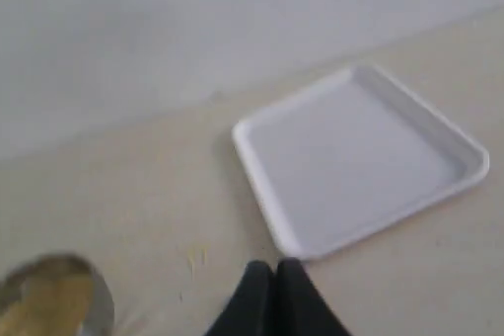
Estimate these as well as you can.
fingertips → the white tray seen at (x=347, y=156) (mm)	387
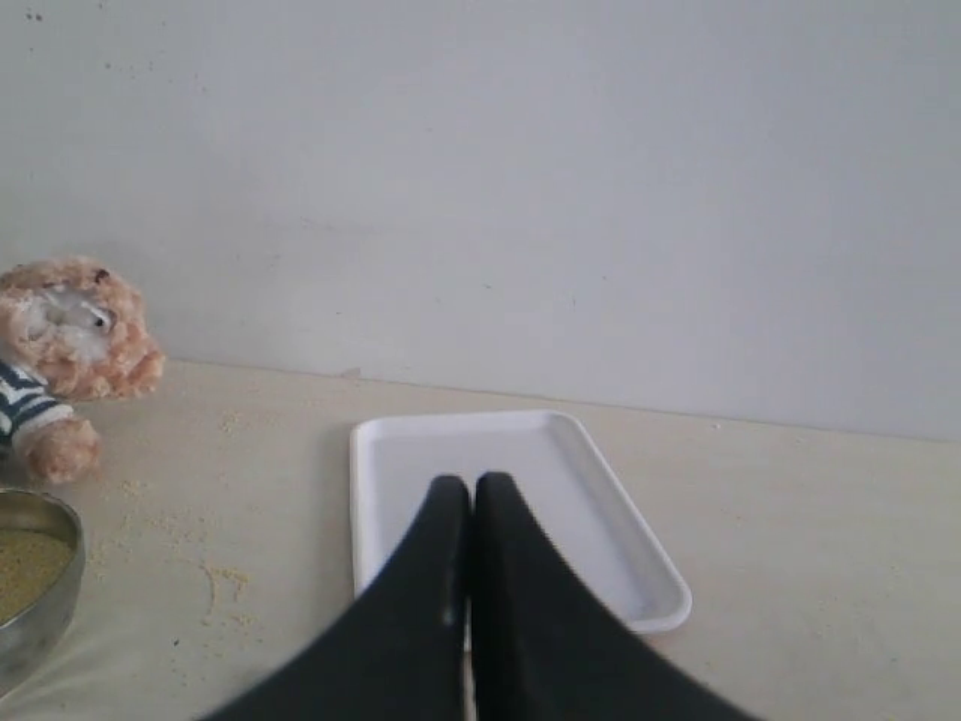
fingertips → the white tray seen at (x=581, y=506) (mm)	439
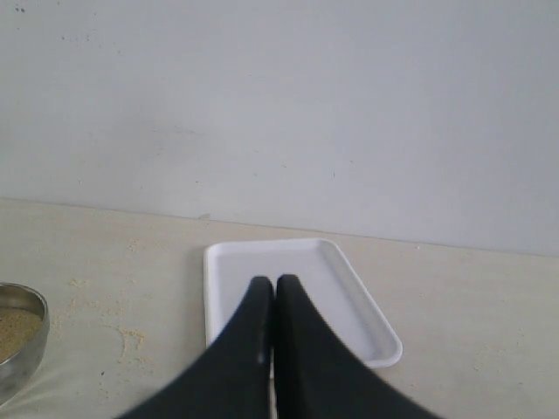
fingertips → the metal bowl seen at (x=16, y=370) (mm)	315
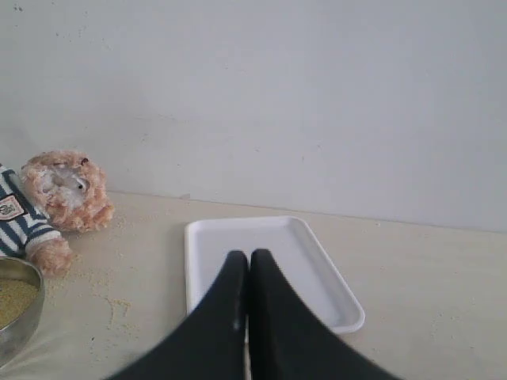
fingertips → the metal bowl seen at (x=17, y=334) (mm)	318
